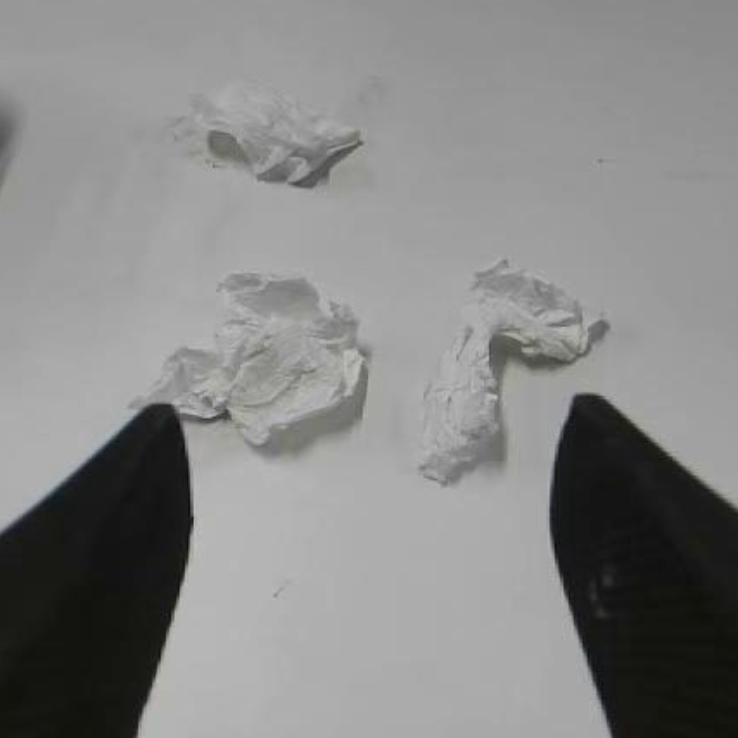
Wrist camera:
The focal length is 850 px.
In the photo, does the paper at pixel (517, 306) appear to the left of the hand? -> no
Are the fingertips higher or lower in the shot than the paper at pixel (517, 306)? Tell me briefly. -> In the shot, the fingertips appear lower than the paper at pixel (517, 306).
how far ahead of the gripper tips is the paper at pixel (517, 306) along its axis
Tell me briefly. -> Still 26.6 cm.
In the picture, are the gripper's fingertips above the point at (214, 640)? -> Yes.
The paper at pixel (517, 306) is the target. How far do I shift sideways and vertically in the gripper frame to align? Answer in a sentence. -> Move 7.2 cm to the right and 10.2 cm down.
